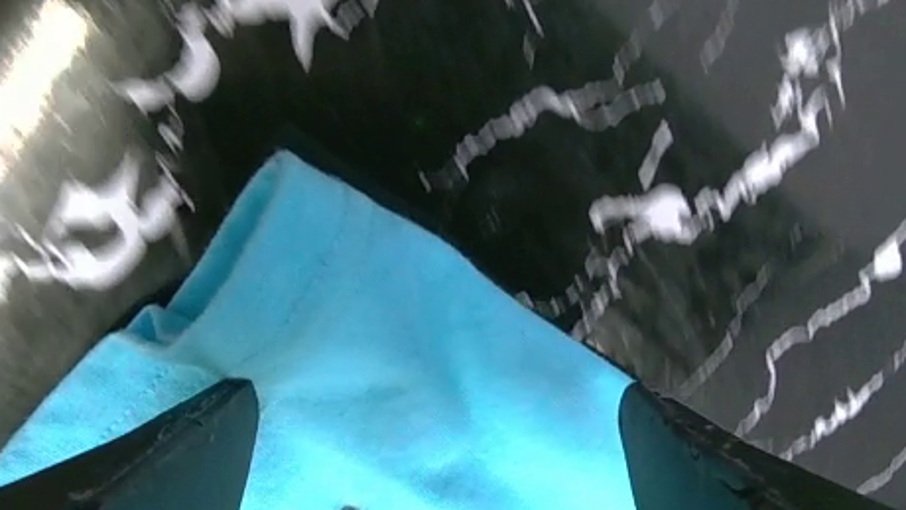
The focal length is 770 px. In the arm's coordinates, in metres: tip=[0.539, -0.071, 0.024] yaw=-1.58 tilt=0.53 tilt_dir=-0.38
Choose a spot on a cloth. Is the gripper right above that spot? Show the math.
Cloth: pixel (383, 296)
Spot straight below the gripper: (428, 390)
Gap right in the picture ≈ -0.008 m
Gap up in the picture ≈ 0.020 m
Picture right, in the arm's axes = (cos(yaw), sin(yaw)) = (cos(-1.58), sin(-1.58)) = (-0.009, -1.000)
Picture up, in the arm's axes = (-sin(yaw), cos(yaw)) = (1.000, -0.009)
Move = gap right · picture right + gap up · picture up = -0.008 · (-0.009, -1.000) + 0.020 · (1.000, -0.009) = (0.020, 0.008) m
Goal = tip + move = (0.539, -0.071) + (0.020, 0.008) = (0.559, -0.063) m
Distance to move = √(0.020² + 0.008²) = 0.022 m
Lined up (within 0.02 m)? 0.022 ≥ 0.02, so no
